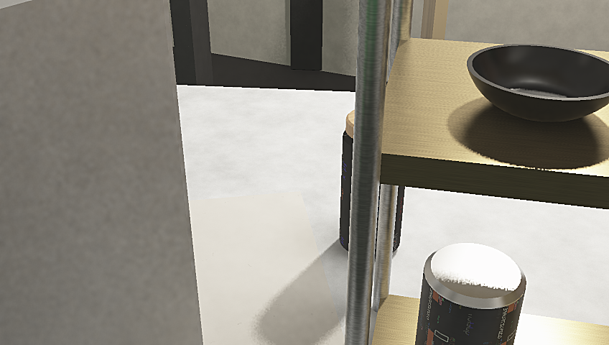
Euclidean pixel [527, 292]–the bowl at [541, 79] ... 298 millimeters.
pixel [360, 89] distance from lens ... 303 millimeters.
pixel [337, 215] ↔ pixel [59, 16] distance ... 463 millimeters.
the bowl at [541, 79] vs pixel [365, 185] farther ... The bowl at [541, 79].
estimated 3D distance, pixel [360, 89] to pixel [539, 208] ... 514 millimeters.
